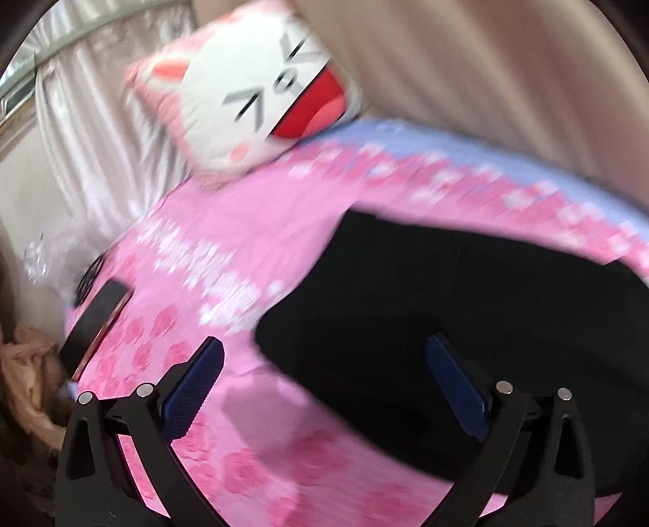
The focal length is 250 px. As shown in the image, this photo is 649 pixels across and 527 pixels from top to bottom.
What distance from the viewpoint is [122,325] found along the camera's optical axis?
0.209m

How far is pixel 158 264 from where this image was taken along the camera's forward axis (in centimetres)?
27.2

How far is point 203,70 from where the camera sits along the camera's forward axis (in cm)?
26.6

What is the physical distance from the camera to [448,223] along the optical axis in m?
0.225

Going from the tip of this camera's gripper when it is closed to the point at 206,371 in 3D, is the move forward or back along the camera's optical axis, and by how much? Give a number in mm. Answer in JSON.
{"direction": "back", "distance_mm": 41}

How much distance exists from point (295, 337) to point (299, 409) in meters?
0.048

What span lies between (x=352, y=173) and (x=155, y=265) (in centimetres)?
29.0

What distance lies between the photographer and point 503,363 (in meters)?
0.121

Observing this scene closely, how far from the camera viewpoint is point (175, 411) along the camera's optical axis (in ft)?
0.201

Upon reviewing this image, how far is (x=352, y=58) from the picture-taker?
0.331m

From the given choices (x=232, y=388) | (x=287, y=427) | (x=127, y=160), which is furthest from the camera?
(x=127, y=160)

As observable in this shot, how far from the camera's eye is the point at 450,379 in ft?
0.269

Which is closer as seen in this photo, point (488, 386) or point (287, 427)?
point (488, 386)

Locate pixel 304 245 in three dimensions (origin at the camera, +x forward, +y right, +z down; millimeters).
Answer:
(239, -17, -17)

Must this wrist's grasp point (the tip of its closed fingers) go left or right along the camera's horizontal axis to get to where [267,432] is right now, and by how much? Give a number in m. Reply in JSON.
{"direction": "left", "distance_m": 0.034}

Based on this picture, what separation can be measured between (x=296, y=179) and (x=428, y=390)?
304 mm

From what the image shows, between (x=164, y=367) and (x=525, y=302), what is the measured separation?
0.295 m

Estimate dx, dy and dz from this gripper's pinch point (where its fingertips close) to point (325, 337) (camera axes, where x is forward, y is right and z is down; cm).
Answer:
(1.9, 0.2, 1.1)

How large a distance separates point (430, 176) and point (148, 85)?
0.482m

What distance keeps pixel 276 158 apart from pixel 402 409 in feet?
1.367

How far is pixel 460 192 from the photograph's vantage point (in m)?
0.257

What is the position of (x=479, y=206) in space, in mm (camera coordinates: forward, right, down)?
(234, 175, -63)

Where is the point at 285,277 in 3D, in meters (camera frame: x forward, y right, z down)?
(0.214, -0.032, 0.012)

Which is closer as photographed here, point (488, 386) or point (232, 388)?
point (488, 386)

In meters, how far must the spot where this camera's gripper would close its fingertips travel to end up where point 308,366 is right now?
0.034

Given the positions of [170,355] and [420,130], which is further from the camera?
[420,130]

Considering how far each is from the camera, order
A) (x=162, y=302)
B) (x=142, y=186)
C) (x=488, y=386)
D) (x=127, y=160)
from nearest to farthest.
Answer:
(x=488, y=386) < (x=162, y=302) < (x=127, y=160) < (x=142, y=186)
